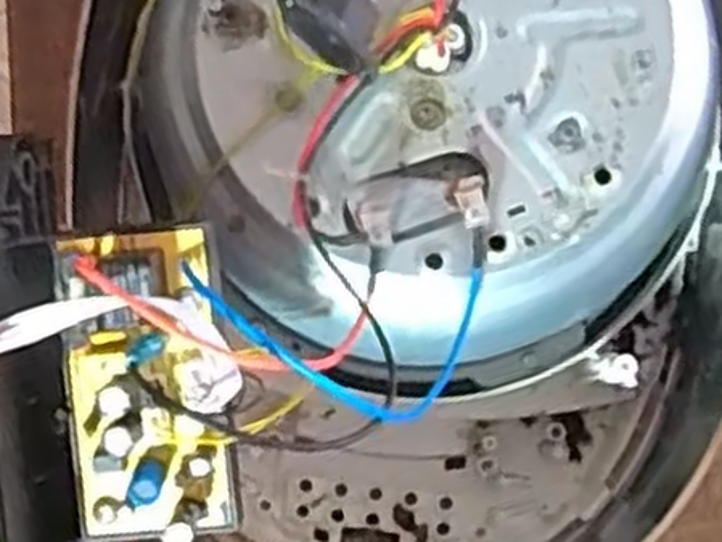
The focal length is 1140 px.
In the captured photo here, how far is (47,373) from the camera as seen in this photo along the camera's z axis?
33.0cm

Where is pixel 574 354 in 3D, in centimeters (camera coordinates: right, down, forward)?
(8.9, 3.4, 48.0)

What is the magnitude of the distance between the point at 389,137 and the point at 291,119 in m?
0.035

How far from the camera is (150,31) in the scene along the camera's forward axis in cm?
41.9

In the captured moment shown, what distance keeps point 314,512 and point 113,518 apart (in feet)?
0.590

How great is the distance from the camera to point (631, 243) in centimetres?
41.1

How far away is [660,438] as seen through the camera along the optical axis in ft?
1.656

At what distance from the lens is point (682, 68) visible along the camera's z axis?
40.7cm

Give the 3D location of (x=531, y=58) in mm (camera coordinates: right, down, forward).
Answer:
(61, -76, 404)

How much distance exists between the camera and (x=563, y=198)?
39.9 centimetres

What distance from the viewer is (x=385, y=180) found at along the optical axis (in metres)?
0.403

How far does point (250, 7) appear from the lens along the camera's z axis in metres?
0.408

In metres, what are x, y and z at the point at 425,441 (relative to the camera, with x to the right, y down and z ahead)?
(0.029, 0.076, 0.523)

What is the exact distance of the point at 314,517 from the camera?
20.02 inches

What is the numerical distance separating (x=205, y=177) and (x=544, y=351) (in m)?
0.174
